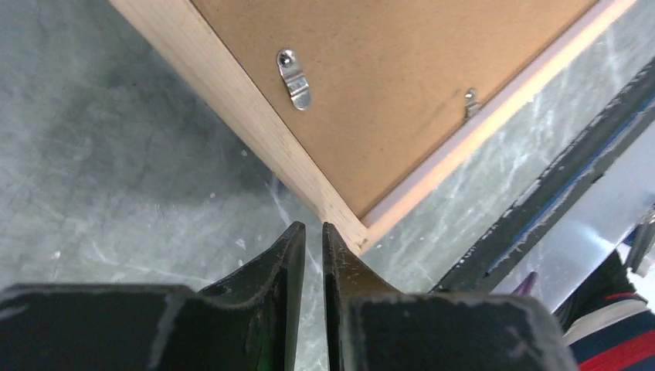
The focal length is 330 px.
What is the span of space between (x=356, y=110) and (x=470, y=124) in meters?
0.073

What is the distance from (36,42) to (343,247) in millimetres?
106

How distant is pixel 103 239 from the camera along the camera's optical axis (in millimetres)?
129

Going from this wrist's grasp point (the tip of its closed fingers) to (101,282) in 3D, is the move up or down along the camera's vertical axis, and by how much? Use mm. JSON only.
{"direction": "down", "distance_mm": 22}

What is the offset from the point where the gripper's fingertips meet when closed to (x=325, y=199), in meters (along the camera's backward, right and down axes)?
(-0.007, 0.006, -0.012)

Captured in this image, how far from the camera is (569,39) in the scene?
18.1 centimetres

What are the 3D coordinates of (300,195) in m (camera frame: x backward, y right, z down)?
(-0.148, -0.011, 0.003)

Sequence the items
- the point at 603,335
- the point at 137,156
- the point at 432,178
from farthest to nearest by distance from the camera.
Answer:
the point at 603,335 → the point at 432,178 → the point at 137,156

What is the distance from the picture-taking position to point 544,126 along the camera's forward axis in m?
0.265

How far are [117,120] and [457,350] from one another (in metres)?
0.121

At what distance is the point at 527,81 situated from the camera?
0.181 m

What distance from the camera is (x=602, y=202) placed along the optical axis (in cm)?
45.2

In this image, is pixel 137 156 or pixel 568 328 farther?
pixel 568 328

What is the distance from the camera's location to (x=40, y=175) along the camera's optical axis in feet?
0.353

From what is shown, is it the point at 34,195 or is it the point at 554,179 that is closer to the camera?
the point at 34,195

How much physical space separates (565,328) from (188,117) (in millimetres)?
1099

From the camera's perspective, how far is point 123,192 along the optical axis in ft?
0.406

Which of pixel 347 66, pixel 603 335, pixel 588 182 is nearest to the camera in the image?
pixel 347 66

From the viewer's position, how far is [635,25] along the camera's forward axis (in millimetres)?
257

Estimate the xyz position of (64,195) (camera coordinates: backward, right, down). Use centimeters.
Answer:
(-11.4, -9.1, 0.3)

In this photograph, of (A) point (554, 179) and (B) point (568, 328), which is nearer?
(A) point (554, 179)

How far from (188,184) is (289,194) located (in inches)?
1.90

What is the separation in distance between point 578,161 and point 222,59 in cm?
36.8

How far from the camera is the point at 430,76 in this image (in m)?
0.162

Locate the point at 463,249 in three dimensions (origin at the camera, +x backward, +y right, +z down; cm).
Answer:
(-30.6, 12.6, 5.7)

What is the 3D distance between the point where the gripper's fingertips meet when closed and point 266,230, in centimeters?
3.2

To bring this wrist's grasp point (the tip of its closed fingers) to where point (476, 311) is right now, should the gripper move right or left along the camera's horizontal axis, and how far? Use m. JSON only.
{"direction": "right", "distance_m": 0.021}
